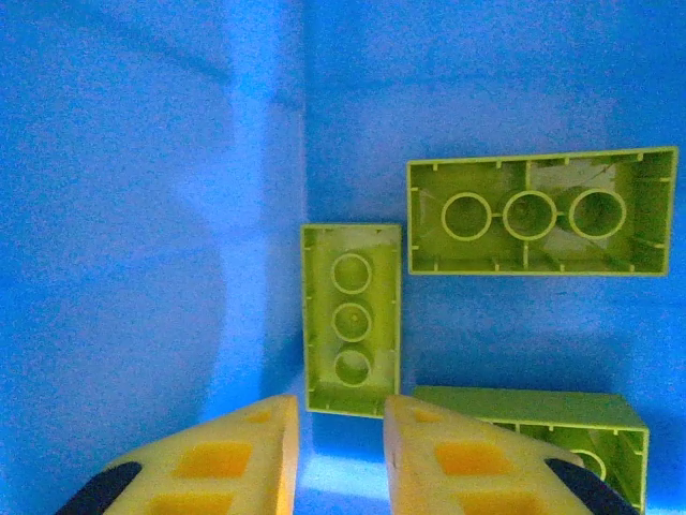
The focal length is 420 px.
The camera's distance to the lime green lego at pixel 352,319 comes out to 144 millimetres.
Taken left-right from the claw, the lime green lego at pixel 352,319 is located 5 millimetres to the right.
